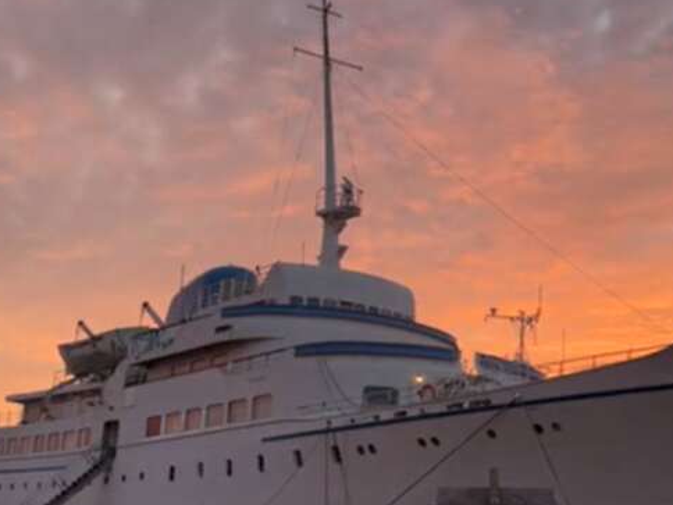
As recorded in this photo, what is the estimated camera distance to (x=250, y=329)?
101 ft

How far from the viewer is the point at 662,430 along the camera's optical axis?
1850 cm

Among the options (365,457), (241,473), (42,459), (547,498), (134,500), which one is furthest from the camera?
(42,459)

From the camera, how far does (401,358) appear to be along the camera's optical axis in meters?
29.0

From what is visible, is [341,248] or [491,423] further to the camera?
[341,248]

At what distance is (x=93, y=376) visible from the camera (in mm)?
42971

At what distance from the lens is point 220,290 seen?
35.7 meters

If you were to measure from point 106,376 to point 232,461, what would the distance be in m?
14.8

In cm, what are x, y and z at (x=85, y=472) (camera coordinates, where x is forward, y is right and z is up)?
(3759, -952, -841)

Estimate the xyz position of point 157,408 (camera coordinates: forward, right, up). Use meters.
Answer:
(34.27, -6.20, -5.47)

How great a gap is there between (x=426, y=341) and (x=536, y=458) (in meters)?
12.1

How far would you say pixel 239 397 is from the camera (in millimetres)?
29683

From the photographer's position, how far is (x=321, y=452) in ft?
82.5

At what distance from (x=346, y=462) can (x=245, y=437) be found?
503cm

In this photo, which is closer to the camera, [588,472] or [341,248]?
[588,472]

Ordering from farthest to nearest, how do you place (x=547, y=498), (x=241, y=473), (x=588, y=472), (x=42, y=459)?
(x=42, y=459), (x=241, y=473), (x=588, y=472), (x=547, y=498)

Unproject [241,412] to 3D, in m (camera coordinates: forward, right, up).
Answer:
(29.50, -2.86, -4.87)

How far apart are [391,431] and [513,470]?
3.42 metres

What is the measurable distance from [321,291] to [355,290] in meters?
1.30

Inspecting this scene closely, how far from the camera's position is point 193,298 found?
3728 cm

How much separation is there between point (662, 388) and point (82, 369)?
30127 mm

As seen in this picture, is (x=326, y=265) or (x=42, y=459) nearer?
(x=326, y=265)

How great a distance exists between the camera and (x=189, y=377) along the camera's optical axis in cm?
3265
